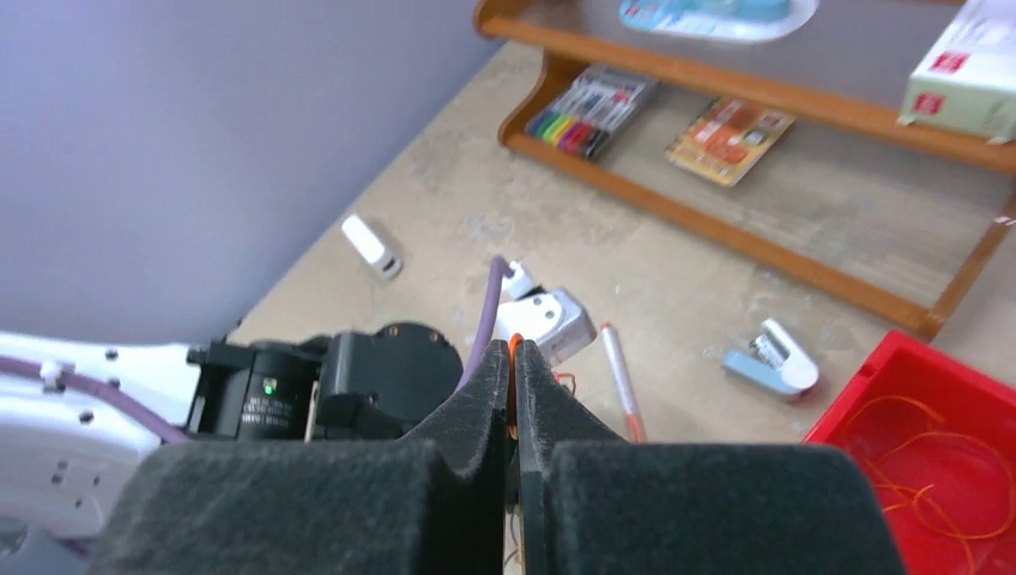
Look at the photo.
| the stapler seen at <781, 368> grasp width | 6 cm |
